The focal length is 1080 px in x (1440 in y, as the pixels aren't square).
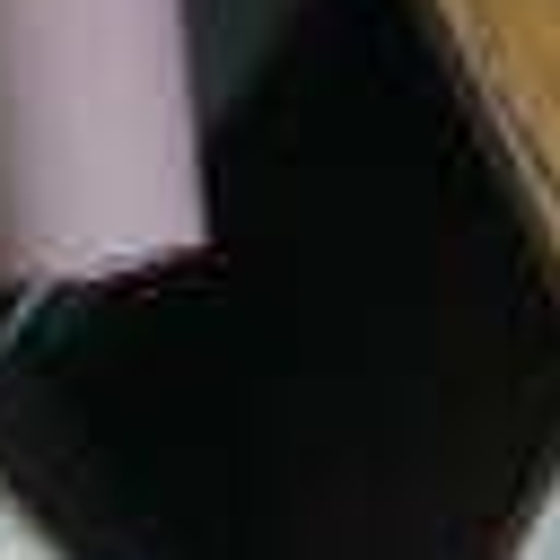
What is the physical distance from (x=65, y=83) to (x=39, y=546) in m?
0.124

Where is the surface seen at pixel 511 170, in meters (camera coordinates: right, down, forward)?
(0.058, -0.020, 0.268)

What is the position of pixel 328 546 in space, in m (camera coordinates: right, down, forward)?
(0.017, 0.069, 0.375)

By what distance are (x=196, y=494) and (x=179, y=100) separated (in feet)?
0.388

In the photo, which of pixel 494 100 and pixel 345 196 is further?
pixel 345 196

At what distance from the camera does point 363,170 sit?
440mm

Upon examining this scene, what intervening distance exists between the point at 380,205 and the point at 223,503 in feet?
0.350

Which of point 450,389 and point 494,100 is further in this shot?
point 450,389

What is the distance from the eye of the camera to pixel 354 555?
0.367 meters

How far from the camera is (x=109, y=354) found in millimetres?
436

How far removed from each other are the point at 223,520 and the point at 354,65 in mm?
157

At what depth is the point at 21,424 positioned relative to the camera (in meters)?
0.312

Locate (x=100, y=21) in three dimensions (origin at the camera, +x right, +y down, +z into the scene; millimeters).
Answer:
(-56, -61, 340)

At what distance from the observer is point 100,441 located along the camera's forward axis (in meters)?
0.418

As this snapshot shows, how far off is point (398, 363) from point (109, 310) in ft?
0.402

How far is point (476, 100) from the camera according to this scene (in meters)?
0.258

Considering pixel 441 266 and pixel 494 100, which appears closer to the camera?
pixel 494 100

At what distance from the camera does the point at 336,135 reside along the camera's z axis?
45.2 centimetres

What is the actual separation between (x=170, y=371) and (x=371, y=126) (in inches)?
4.41

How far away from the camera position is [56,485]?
0.985ft

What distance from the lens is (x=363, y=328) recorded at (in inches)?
16.10
